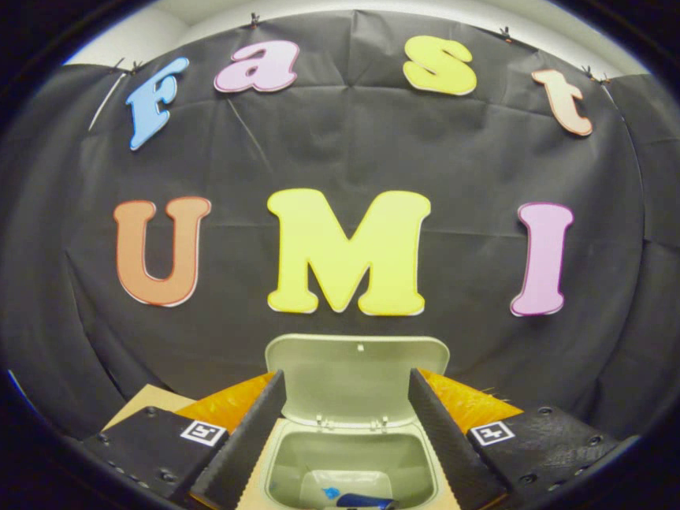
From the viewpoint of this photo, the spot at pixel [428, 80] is 42.3 centimetres away.
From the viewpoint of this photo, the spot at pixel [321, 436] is 25.8 centimetres away.
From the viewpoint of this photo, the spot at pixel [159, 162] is 47.1 centimetres away.
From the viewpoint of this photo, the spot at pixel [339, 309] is 53.4 centimetres away.
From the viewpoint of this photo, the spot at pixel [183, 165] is 48.6 centimetres away.
